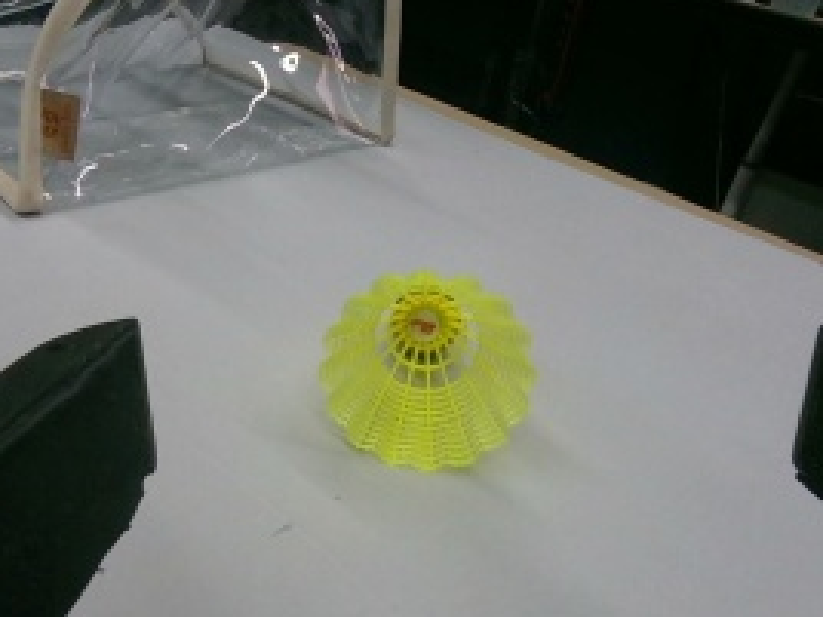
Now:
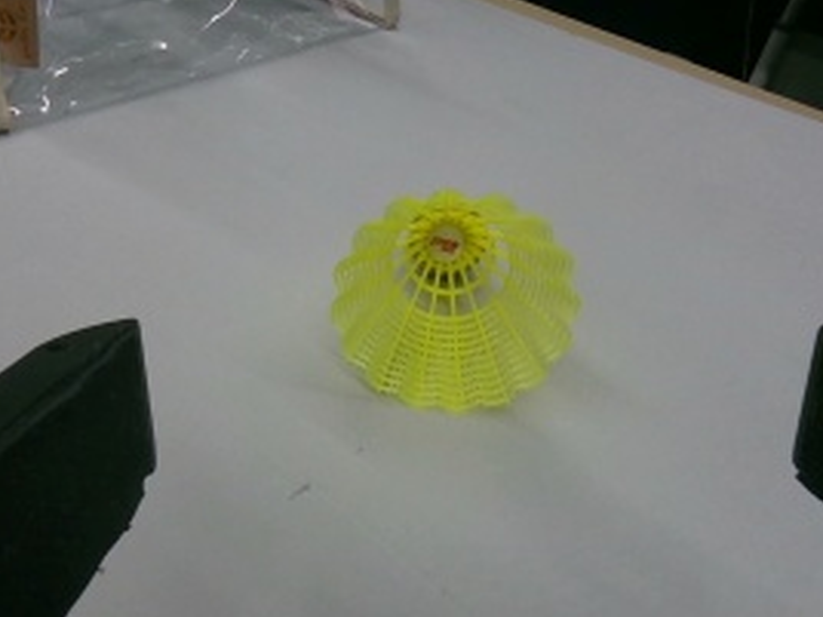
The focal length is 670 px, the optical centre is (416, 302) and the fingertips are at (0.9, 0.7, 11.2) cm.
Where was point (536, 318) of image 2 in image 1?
[499, 389]
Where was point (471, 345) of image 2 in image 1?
[442, 413]
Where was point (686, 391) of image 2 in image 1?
[639, 463]
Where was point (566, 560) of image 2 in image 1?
[521, 601]
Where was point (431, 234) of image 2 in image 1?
[411, 316]
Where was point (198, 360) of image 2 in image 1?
[195, 412]
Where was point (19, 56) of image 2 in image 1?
[58, 150]
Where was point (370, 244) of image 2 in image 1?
[356, 316]
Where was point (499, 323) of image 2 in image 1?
[468, 395]
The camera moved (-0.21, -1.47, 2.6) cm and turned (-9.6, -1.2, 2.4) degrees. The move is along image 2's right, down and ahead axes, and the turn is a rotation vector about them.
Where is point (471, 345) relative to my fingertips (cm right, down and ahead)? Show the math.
Same point in image 1: (442, 413)
Lens distortion: small
With the camera's turn undone = (442, 413) rotated by (9.6, 1.2, -2.4) degrees = (458, 298)
Shift in y = 298 - 345 = -47 px
Pixels from centre = 298 - 302 = -4 px
Depth = (focal length * move down - pixels from centre * move ahead) / shift = (670 * (-1.47) - (-4) * 2.6) / (-47) = (-984.9 - (-10.4)) / (-47) = -974.5 / (-47) = 20.7 cm
Right of the camera = (x - centre x) * depth / focal length = (471 - 416) * 20.7 / 670 = 1.7 cm
Down from the camera = (y - centre y) * depth / focal length = (345 - 302) * 20.7 / 670 = 1.3 cm
From the fingertips = (right, down, depth) - fingertips = (1.7, 1.3, 20.7) - (0.9, 0.7, 11.2) = (0.8, 0.6, 9.5) cm
If I closed now, would that point be between the fingertips? no
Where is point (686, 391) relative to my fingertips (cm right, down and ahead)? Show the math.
Same point in image 1: (639, 463)
Lens distortion: small
With the camera's turn undone = (639, 463) rotated by (9.6, 1.2, -2.4) degrees = (653, 339)
Shift in y = 339 - 391 = -52 px
Pixels from centre = 339 - 302 = 37 px
Depth = (focal length * move down - pixels from centre * move ahead) / shift = (670 * (-1.47) - 37 * 2.6) / (-52) = (-984.9 - 96.2) / (-52) = -1081.1 / (-52) = 20.8 cm
Right of the camera = (x - centre x) * depth / focal length = (686 - 416) * 20.8 / 670 = 8.4 cm
Down from the camera = (y - centre y) * depth / focal length = (391 - 302) * 20.8 / 670 = 2.8 cm
From the fingertips = (right, down, depth) - fingertips = (8.4, 2.8, 20.8) - (0.9, 0.7, 11.2) = (7.5, 2.1, 9.6) cm
If I closed now, would that point be between the fingertips? no
